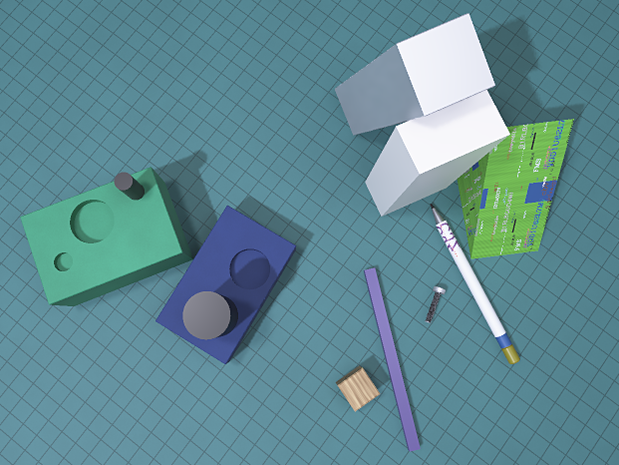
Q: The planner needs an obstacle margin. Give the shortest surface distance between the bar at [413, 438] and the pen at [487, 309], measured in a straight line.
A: around 0.059 m
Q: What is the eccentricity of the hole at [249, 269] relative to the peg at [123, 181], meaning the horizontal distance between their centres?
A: around 0.098 m
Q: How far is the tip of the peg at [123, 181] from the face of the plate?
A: around 0.033 m
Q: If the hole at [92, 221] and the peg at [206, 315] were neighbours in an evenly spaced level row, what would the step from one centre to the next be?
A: around 0.111 m
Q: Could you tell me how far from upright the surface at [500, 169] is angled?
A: around 40 deg
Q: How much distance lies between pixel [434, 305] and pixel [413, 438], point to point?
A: around 0.099 m
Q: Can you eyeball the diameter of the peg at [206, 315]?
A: around 0.030 m
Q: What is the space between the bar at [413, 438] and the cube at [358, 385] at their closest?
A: around 0.013 m
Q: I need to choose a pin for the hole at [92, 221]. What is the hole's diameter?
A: around 0.032 m
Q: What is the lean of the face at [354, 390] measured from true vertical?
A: around 90 deg
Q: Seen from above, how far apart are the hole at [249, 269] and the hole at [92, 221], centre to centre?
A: around 0.117 m
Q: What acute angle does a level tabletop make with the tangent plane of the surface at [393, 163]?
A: around 90 deg
